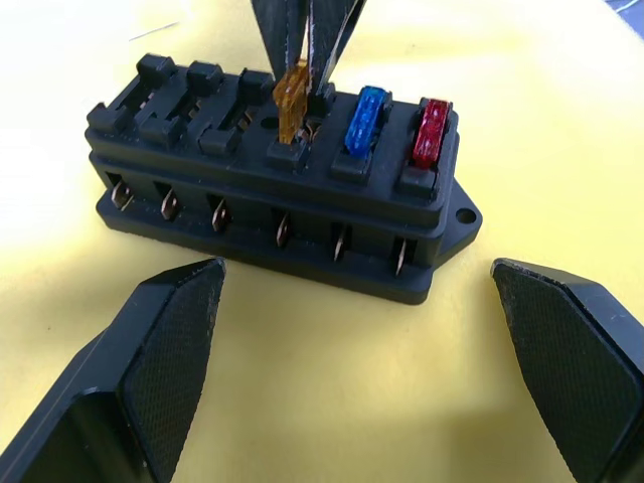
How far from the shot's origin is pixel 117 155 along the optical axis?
0.332ft

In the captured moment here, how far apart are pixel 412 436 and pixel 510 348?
33 mm

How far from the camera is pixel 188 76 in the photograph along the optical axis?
0.341 feet

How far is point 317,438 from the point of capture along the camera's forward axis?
0.280 ft

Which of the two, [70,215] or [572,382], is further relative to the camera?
[70,215]

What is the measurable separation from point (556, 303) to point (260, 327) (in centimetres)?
6.7

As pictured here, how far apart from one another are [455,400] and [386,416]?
16mm

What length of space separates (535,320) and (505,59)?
0.126 metres

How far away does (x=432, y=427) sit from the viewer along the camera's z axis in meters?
0.086

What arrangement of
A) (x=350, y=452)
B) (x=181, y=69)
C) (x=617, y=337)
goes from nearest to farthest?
(x=617, y=337) → (x=350, y=452) → (x=181, y=69)

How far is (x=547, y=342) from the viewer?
7.7cm

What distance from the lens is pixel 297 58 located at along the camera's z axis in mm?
90

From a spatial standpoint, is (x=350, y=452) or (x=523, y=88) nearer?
(x=350, y=452)

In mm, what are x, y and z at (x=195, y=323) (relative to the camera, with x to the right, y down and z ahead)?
(-26, 18, 81)

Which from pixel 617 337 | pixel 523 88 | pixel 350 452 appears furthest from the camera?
pixel 523 88

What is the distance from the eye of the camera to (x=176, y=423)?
71mm

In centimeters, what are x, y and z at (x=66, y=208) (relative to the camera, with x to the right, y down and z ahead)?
(-8.1, -0.9, 12.4)

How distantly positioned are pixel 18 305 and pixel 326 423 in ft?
0.288

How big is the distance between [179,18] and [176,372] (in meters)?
0.176

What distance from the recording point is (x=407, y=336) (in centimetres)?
9.9

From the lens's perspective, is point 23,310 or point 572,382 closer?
point 572,382

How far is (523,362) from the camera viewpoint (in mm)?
86

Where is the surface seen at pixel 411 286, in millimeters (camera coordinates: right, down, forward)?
(22, 12, 97)
